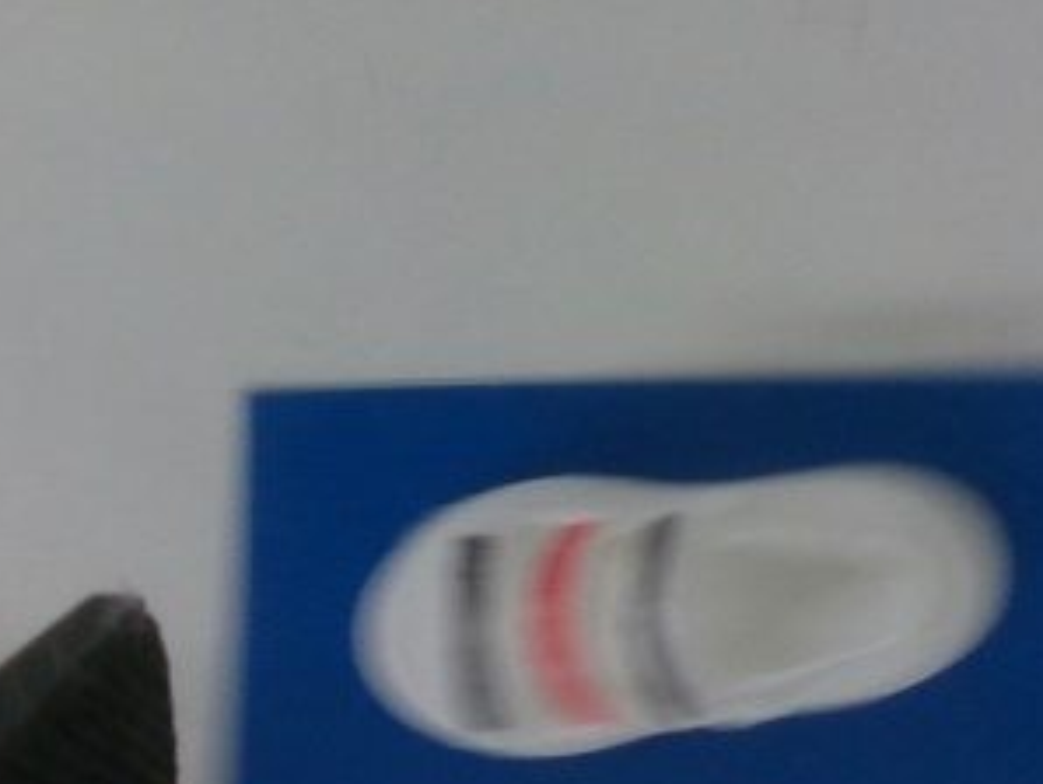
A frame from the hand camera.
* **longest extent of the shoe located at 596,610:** 138 millimetres
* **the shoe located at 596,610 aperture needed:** 51 millimetres
